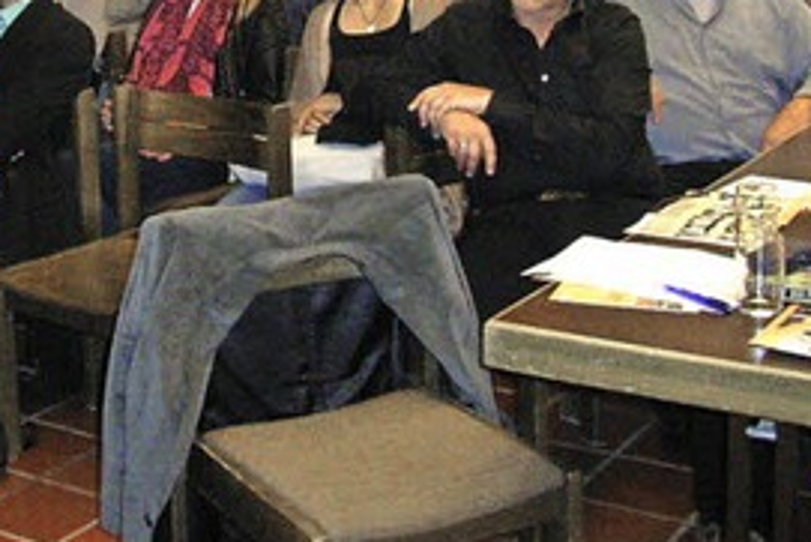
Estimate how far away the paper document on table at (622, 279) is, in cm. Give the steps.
Edge pixels: (526, 271), (747, 295)
True size ≈ 35.5 cm
Size in the image = sqrt((747 - 526)^2 + (295 - 271)^2) = 222 px
Focal length ≈ 1720 px
Distance = focal length * true size / size in the image = 1720 * 35.5 / 222 = 275.0 cm
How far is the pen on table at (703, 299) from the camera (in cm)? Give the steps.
Edge pixels: (663, 286), (734, 312)
True size ≈ 11.3 cm
Size in the image = sqrt((734 - 663)^2 + (312 - 286)^2) = 76 px
Distance = focal length * true size / size in the image = 1720 * 11.3 / 76 = 255.7 cm
